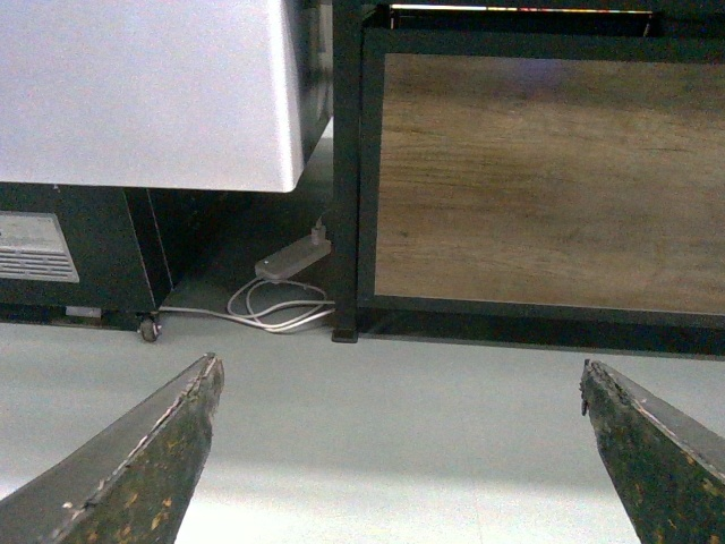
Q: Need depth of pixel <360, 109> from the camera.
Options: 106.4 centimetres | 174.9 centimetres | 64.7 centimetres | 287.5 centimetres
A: 64.7 centimetres
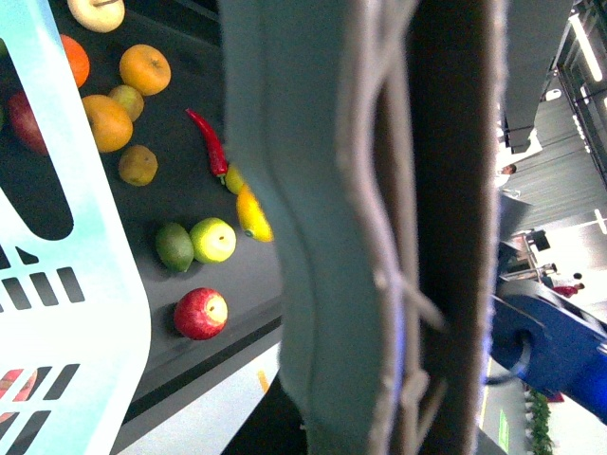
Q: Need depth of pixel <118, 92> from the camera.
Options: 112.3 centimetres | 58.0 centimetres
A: 58.0 centimetres
